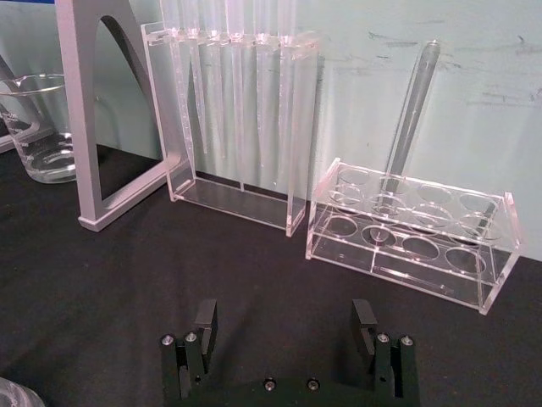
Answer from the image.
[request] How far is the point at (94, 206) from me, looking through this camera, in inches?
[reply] About 13.4 inches
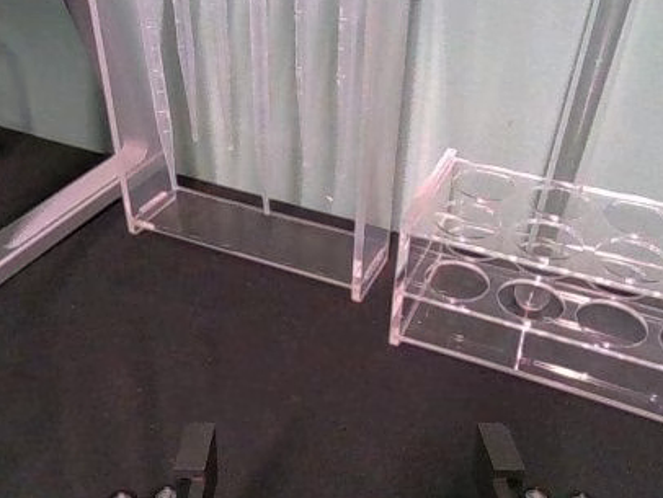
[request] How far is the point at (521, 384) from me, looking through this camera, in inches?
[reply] About 11.7 inches
